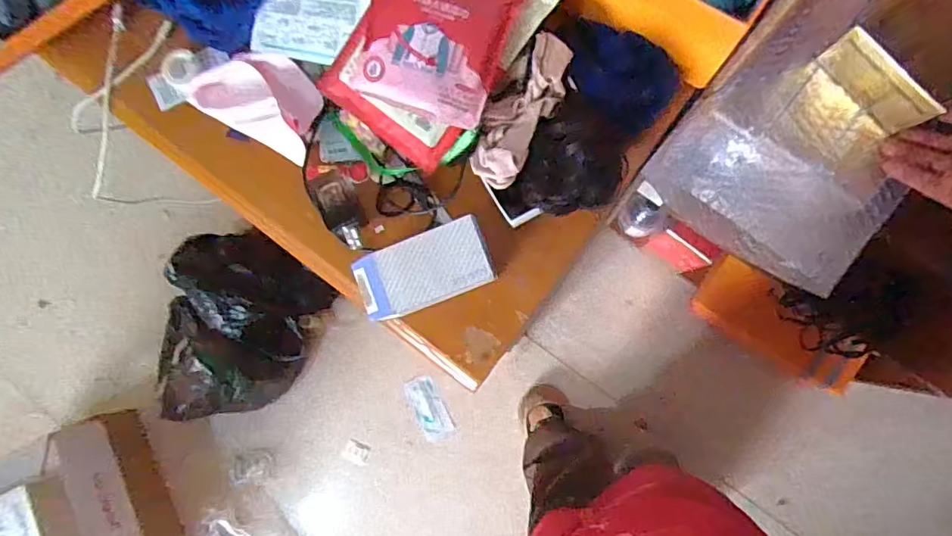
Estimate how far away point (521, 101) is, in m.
0.453
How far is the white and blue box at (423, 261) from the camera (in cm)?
49.9
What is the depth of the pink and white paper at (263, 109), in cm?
52.9
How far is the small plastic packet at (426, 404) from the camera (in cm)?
114.9
